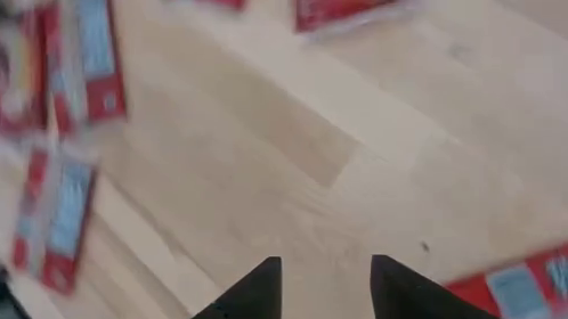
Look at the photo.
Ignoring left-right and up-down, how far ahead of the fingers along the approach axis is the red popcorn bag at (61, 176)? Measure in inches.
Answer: 13
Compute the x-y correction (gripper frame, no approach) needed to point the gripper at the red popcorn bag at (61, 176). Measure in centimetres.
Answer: left by 28 and down by 6
